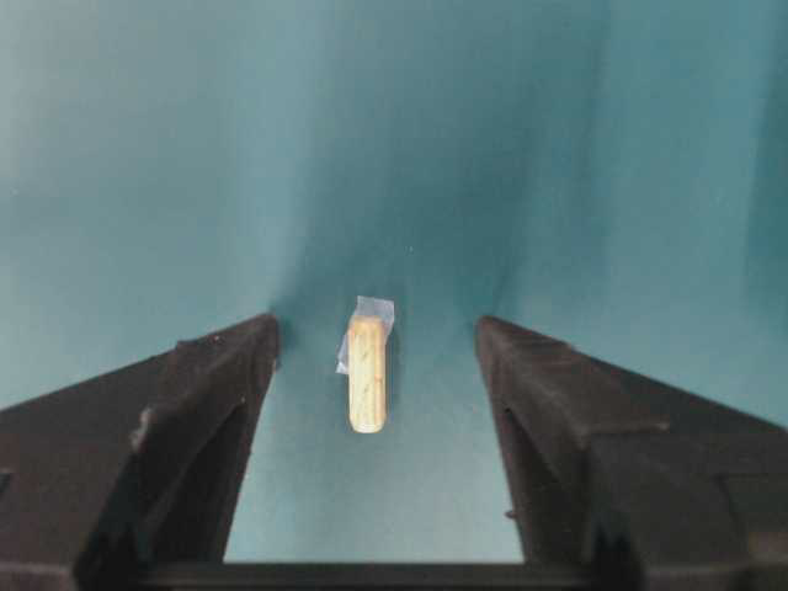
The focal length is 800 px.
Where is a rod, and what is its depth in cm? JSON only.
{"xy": [366, 373], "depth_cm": 17.8}
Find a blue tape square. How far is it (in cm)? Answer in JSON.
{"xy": [373, 312], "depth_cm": 18.0}
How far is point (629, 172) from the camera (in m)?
0.176
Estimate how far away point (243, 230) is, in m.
0.176
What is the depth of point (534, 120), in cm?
17.3
